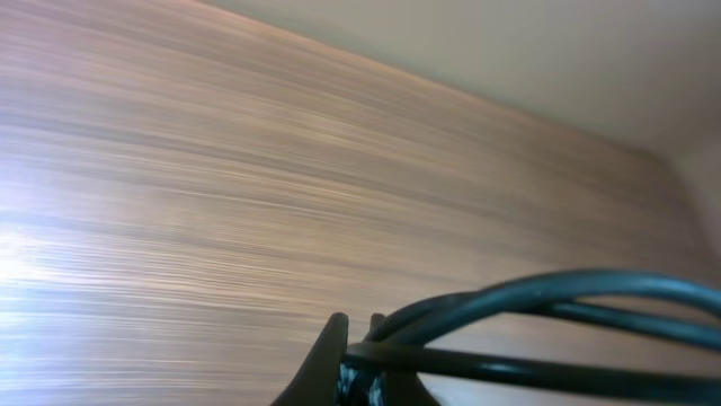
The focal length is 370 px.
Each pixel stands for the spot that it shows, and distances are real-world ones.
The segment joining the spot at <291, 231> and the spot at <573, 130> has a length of 59.9 cm.
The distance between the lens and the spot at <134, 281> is 30.6 cm.
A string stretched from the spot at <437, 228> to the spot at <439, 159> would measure 11.1 cm.
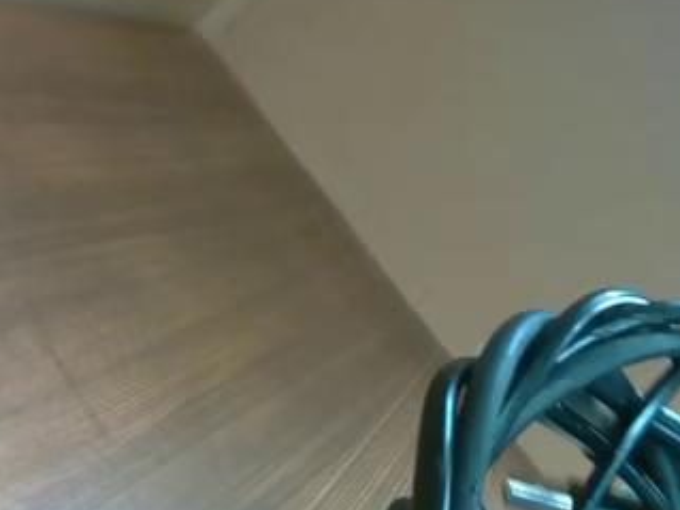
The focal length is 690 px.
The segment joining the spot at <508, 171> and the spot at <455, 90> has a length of 11.3 cm.
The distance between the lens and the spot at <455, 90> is 80.6 cm.
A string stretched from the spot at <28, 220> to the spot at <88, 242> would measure 4.4 cm.
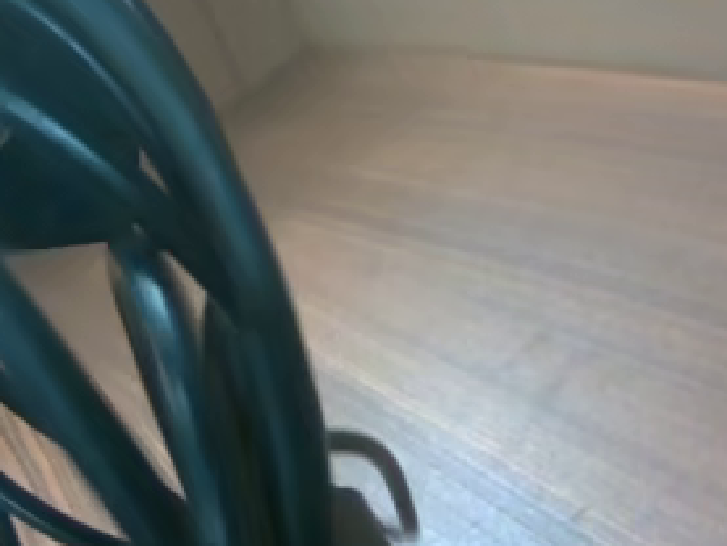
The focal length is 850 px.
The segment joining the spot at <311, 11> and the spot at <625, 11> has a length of 46.6 cm.
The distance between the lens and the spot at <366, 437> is 55.4 cm.
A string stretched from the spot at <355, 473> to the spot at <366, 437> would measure 2.8 cm.
